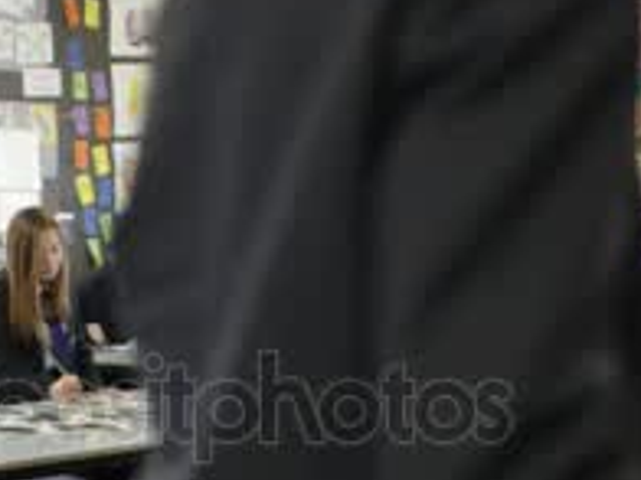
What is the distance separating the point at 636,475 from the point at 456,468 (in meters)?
0.07

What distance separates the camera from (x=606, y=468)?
0.73 metres

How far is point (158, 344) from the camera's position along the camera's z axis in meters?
0.92

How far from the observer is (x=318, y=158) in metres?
0.79

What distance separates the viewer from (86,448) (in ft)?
15.5

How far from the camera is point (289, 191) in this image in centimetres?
81

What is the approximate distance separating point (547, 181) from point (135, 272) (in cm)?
25

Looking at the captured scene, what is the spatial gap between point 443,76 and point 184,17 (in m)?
0.16

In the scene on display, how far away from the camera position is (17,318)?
6633 millimetres

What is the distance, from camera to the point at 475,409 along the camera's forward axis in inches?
29.1

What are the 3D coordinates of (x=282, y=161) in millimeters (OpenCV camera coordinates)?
(-16, -33, 819)

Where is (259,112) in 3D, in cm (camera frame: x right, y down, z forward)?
(-3, -5, 83)

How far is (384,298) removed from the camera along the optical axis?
0.78 meters

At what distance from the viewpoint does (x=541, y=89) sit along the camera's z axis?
2.48 feet

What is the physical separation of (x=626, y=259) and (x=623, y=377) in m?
0.05

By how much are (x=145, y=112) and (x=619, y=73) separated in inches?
9.5

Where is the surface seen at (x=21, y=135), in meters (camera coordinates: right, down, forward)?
(-1.68, -0.59, 10.98)

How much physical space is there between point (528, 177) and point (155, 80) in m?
0.23
